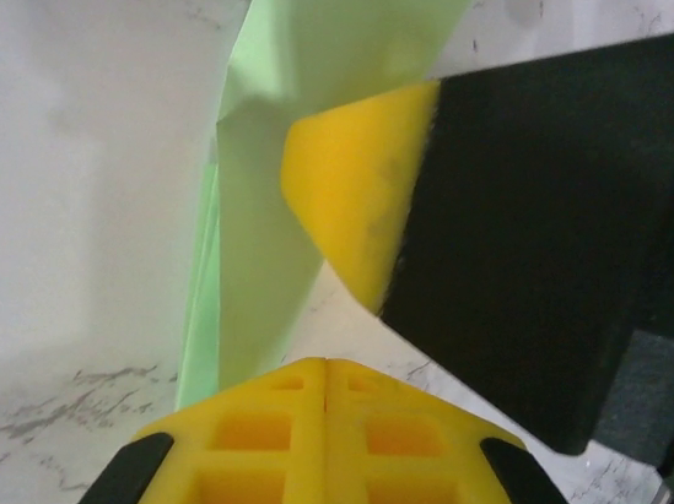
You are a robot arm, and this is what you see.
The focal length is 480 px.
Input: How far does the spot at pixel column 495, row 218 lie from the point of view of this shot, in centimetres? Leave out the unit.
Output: 6.3
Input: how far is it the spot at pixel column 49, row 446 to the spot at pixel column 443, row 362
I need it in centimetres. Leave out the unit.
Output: 7.1
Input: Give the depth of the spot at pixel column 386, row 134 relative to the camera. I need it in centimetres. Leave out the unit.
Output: 7.2
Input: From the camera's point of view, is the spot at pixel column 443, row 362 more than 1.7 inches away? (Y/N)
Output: Y.
